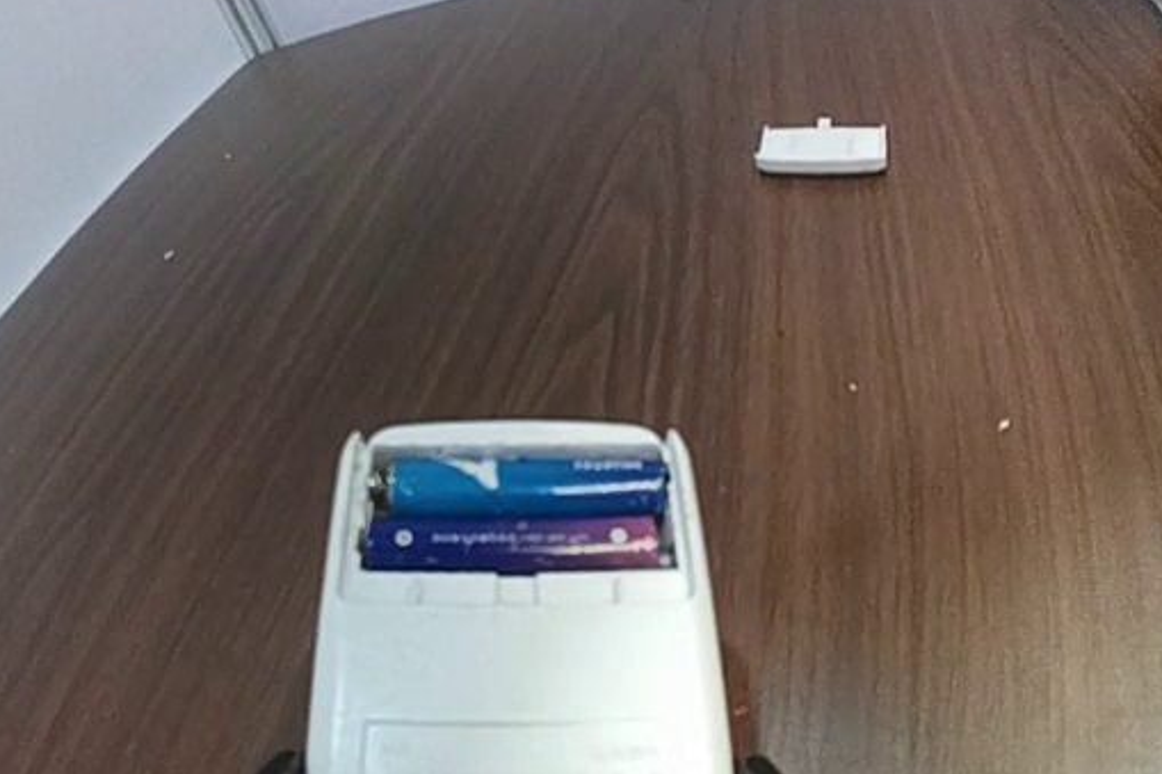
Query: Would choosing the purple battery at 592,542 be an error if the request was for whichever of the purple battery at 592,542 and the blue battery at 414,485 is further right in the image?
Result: No
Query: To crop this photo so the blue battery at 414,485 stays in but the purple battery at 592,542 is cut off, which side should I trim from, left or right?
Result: Right
